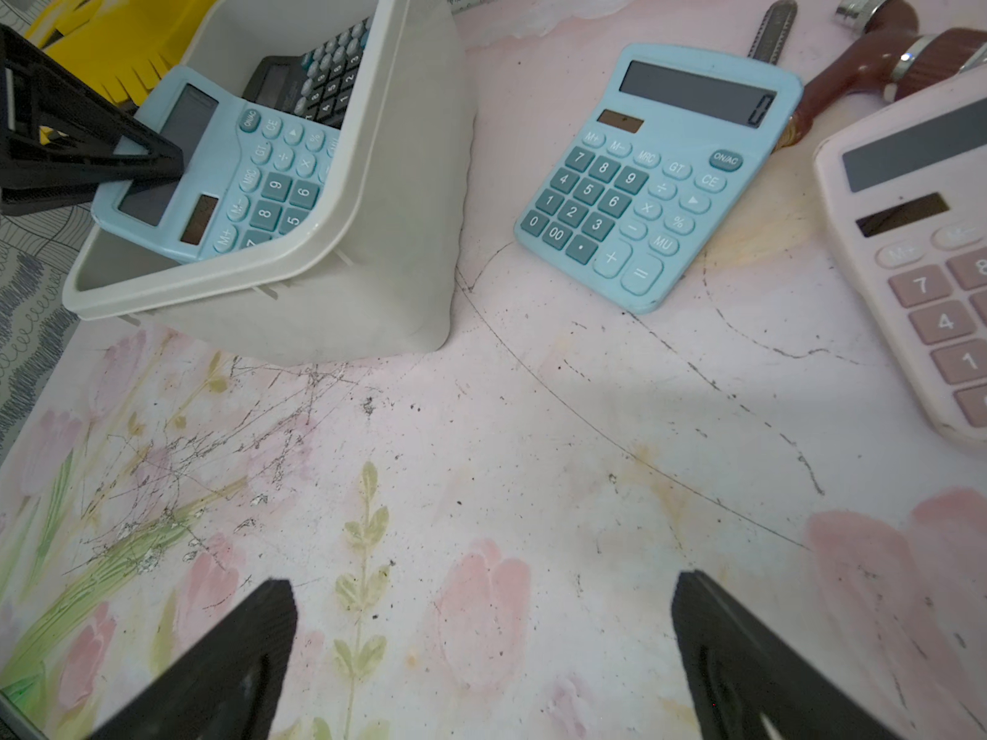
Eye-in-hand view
Input: If the gripper closed right now aiming at the calculator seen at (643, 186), on which side of the gripper, from the camera's view, would the calculator be left behind, right or left?
Output: right
Input: Moving a pointer leftward across the image, is the brown tap reached after the calculator?
Output: no
Input: If the camera were rotated 180 degrees about its viewing axis, would the brown tap appear to the right of the gripper?
Output: no
